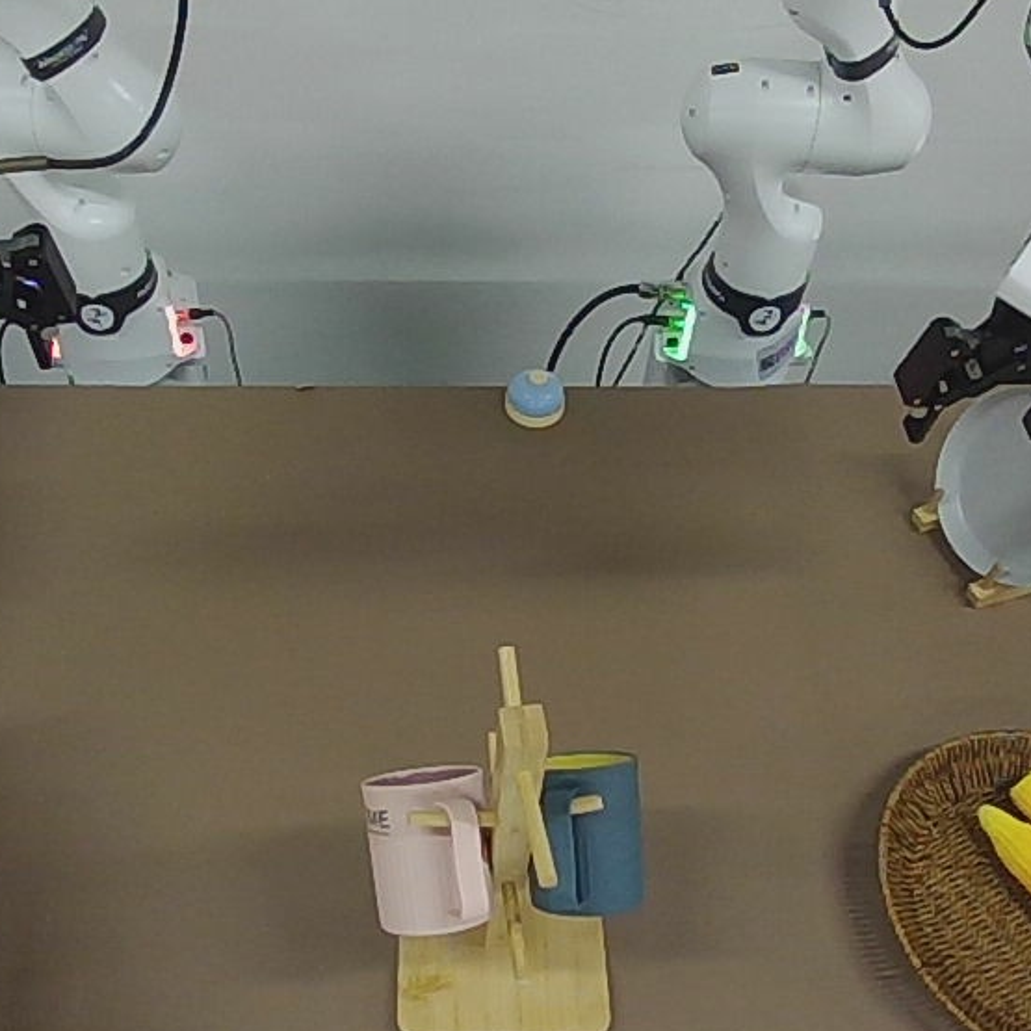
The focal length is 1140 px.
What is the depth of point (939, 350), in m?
0.744
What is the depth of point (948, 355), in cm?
74.2
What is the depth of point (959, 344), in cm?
73.6
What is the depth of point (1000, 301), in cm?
72.8
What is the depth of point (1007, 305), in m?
0.721
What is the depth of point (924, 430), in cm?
81.1
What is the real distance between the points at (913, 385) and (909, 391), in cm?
0.7
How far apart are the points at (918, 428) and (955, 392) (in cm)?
4.6
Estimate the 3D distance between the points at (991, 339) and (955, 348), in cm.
2.6
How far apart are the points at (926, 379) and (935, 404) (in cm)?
2.9
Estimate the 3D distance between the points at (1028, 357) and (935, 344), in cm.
6.3
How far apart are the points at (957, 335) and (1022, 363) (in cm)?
4.7
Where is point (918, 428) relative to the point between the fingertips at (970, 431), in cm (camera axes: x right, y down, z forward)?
-4.7, 0.0, -2.0
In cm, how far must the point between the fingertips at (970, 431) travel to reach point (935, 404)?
7.1
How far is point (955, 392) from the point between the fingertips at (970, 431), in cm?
7.4
